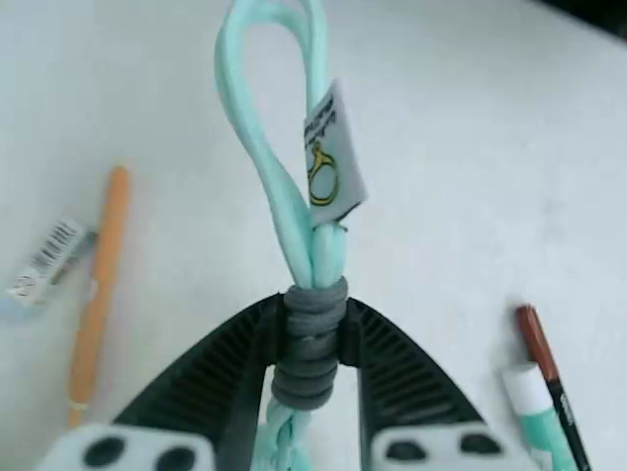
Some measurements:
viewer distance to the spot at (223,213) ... 27.2 cm
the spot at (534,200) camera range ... 27.7 cm
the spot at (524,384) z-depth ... 24.6 cm
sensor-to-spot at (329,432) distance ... 25.8 cm
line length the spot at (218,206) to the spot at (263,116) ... 6.3 cm
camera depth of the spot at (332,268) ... 12.7 cm
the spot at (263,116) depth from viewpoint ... 27.8 cm
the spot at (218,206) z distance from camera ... 27.3 cm
